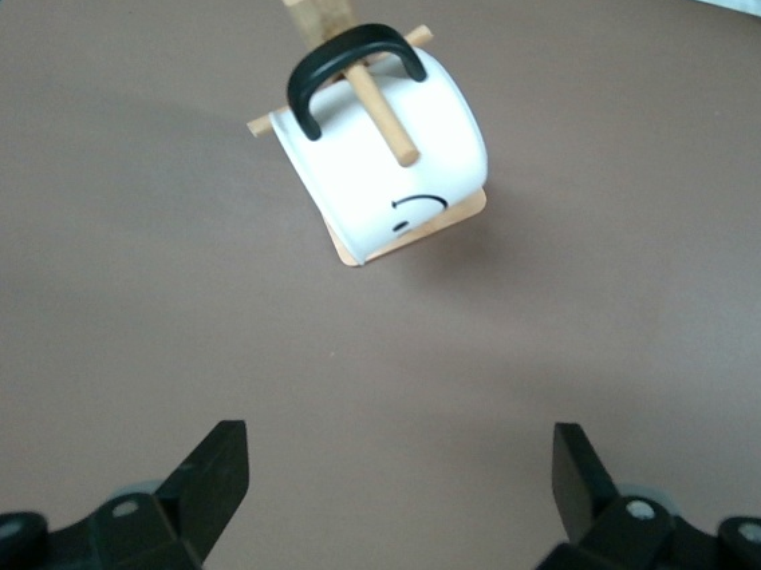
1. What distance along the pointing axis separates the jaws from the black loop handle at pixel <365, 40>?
Something like 0.067 m.
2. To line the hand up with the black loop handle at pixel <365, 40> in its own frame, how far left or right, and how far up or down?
It's 0.018 m left and 0.147 m up in the gripper's frame.
